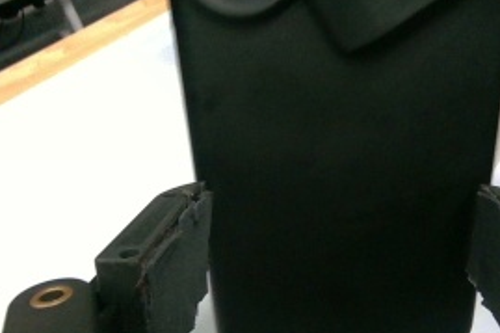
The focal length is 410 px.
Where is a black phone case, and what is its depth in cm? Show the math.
Location: (342, 67)
Opposite edges: (197, 173), (489, 173)
Apparent size = 489 - 197 = 292 px
True size ~ 7.2 cm
Distance = focal length * true size / apparent size = 410 * 7.2 / 292 = 10.1 cm
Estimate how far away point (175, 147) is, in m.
0.30
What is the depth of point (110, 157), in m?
0.29
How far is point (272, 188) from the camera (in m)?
0.10
